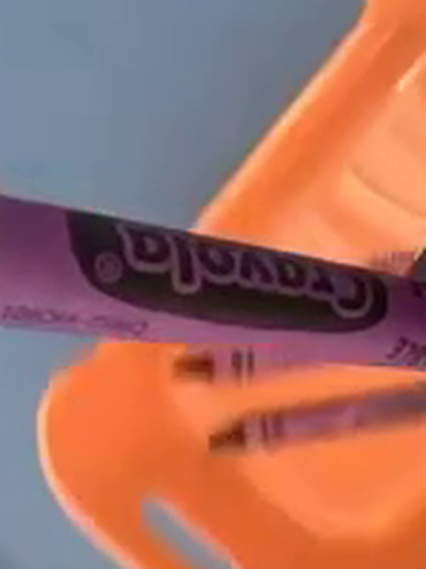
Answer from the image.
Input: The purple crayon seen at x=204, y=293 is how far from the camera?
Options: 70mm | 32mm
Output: 70mm
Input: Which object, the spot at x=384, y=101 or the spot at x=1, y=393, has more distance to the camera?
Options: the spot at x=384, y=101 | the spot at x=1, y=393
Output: the spot at x=1, y=393
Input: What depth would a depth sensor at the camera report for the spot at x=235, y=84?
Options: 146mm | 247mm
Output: 247mm
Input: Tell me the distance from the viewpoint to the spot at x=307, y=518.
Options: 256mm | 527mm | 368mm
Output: 256mm
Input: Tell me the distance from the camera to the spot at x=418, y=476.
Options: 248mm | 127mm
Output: 248mm
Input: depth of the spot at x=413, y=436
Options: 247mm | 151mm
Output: 247mm
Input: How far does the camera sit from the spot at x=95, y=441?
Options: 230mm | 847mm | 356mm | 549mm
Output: 230mm
